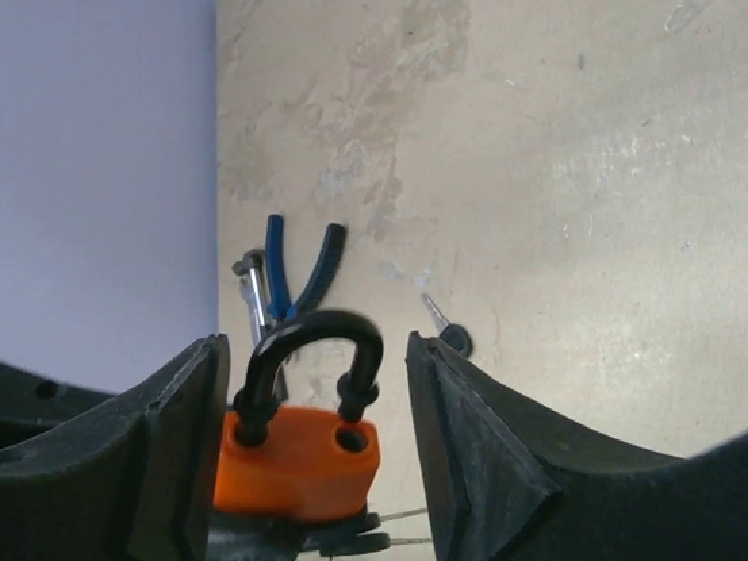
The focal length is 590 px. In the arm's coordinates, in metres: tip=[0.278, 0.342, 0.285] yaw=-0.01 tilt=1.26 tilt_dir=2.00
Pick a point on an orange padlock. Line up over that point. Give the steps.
Orange padlock: at (298, 462)
Spot straight below the gripper: (317, 386)
Gap right in the picture ≈ -0.007 m
Gap up in the picture ≈ -0.018 m
Picture right, in the arm's axes = (cos(yaw), sin(yaw)) = (cos(-0.01), sin(-0.01)) = (1.000, -0.010)
Picture up, in the arm's axes = (-sin(yaw), cos(yaw)) = (0.010, 1.000)
Move = gap right × picture right + gap up × picture up = -0.007 × (1.000, -0.010) + (-0.018) × (0.010, 1.000) = (-0.007, -0.018) m
Target = tip + move = (0.278, 0.342) + (-0.007, -0.018) = (0.271, 0.324) m
Distance to move = √((-0.007)² + (-0.018)²) = 0.019 m
Already lined up (within 0.02 m)? 0.019 < 0.02, so yes
